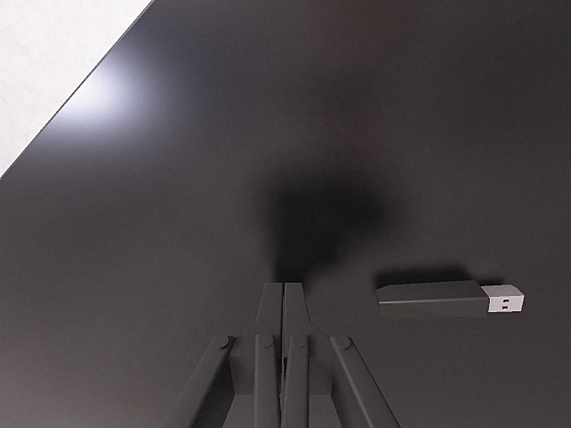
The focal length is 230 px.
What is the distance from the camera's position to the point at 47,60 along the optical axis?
1024 mm

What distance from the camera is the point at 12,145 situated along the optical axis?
1.255 metres

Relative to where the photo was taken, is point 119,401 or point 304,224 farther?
point 119,401

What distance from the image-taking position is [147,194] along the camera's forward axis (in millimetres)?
109

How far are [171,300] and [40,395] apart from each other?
0.807 feet

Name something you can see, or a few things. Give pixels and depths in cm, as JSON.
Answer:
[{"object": "plug", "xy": [447, 300], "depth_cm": 9.3}]

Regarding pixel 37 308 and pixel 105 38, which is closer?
pixel 37 308

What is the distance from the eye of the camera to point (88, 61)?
0.998 m

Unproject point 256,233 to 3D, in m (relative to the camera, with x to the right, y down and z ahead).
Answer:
(-0.013, 0.009, 0.108)

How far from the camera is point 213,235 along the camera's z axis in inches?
4.43

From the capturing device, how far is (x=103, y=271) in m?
0.138

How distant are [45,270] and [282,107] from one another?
0.178 m

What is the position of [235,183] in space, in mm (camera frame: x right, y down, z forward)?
(-21, -13, 99)

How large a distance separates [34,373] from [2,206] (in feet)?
0.629

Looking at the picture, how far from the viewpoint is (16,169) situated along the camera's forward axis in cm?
11.6

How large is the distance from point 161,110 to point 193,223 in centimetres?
5.0

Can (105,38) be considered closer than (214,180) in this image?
No

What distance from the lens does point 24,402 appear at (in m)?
0.254
